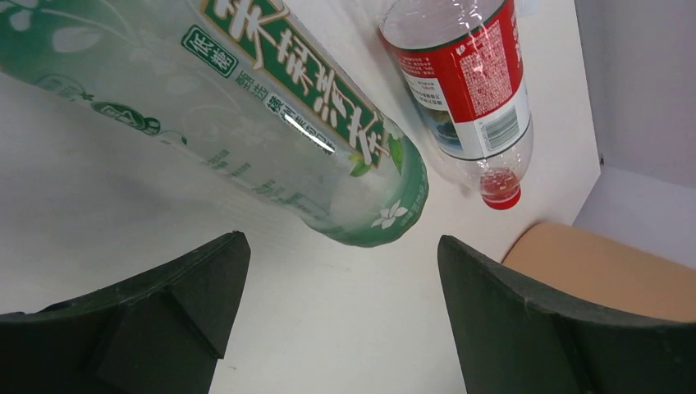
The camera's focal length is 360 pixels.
what depth is pixel column 213, row 267 at
[1] 115 mm
[2] 222 mm
[1]
Looking at this photo, what's the depth of pixel column 9, row 293?
[1] 131 mm
[2] 256 mm
[1]
Of pixel column 138, row 61 and pixel column 648, row 152, which one is farther from the camera?
[1] pixel column 138, row 61
[2] pixel column 648, row 152
[2]
what depth is pixel column 5, row 214 at
[1] 67 mm
[2] 122 mm
[2]
What depth would a depth sensor at the camera report for pixel column 7, row 285?
[1] 232 mm
[2] 130 mm
[2]
Tell me the distance from the camera to pixel column 564, row 255.
[1] 439 mm
[2] 206 mm
[1]
